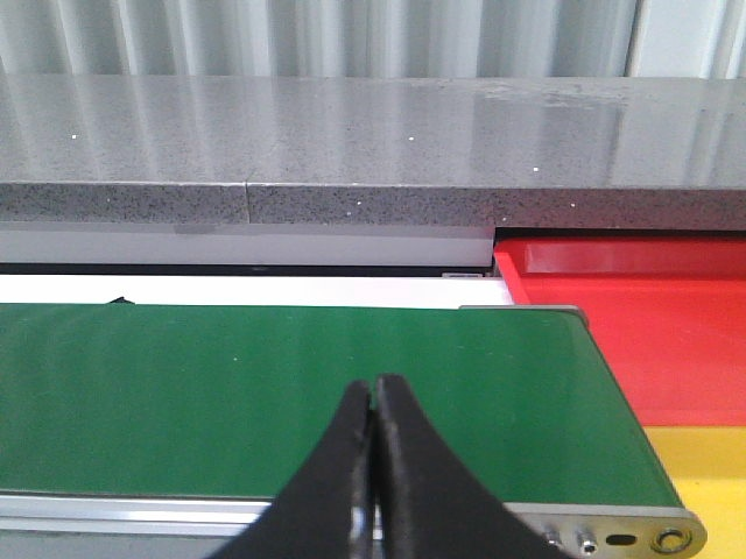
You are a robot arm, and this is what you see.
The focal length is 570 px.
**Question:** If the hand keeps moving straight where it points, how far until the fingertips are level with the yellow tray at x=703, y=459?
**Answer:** 17.0 cm

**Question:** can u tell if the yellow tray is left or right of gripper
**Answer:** right

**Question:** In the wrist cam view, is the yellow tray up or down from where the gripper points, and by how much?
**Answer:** down: 14.5 cm

